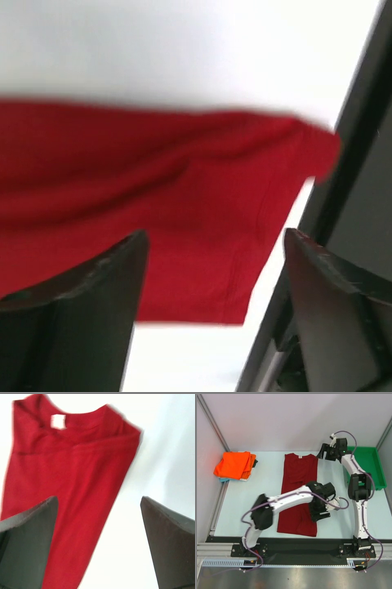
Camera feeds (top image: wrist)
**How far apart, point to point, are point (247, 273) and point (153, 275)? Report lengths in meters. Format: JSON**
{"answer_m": 0.089}

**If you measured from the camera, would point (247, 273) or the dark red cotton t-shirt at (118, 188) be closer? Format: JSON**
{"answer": "dark red cotton t-shirt at (118, 188)"}

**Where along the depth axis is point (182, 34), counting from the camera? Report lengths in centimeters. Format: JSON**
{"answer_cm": 17.8}

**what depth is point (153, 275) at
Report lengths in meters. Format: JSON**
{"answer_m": 0.291}

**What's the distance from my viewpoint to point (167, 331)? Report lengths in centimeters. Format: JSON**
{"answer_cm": 36.4}

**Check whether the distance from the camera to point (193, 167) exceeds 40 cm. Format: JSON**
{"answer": false}

